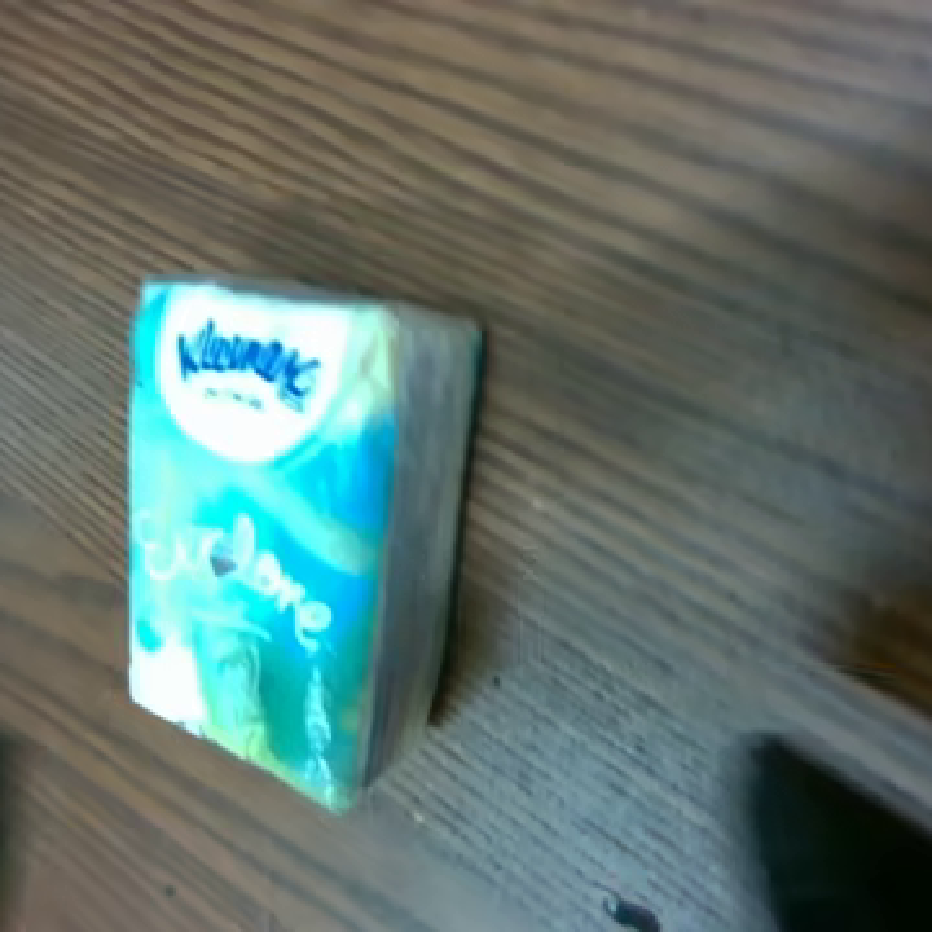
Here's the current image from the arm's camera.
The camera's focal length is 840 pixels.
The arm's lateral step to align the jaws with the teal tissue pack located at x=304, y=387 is 1.2 cm to the left.
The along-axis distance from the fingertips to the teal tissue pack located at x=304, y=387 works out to 3.8 cm.
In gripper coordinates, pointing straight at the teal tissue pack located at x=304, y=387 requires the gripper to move up.
